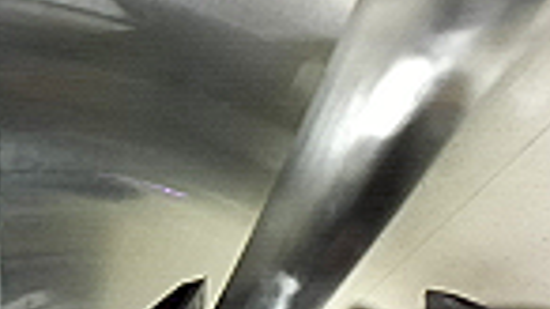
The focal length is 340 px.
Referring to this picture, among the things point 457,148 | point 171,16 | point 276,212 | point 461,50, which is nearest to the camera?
point 461,50

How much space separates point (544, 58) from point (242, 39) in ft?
2.230

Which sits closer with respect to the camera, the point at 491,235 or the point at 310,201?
the point at 310,201

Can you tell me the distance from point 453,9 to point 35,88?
18.1 centimetres

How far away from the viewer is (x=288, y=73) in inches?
8.03

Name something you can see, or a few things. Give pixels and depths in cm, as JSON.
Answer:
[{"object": "shiny handle bar", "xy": [371, 145], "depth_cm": 9.3}]

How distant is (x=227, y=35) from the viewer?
0.582 ft

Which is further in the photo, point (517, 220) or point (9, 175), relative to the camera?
point (517, 220)

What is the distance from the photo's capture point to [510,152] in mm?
705

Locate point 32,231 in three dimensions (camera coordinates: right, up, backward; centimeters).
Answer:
(-17.2, -5.5, -23.5)

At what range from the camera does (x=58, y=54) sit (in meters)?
0.156

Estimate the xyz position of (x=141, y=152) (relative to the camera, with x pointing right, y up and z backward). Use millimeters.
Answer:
(-89, 1, -224)

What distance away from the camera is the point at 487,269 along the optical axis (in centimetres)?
80.8

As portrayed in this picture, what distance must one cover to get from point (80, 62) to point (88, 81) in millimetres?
12

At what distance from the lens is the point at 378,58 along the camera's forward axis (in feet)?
0.294

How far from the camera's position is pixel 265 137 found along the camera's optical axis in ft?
0.774

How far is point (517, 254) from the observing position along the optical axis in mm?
781

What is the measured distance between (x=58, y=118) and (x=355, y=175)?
0.168 m
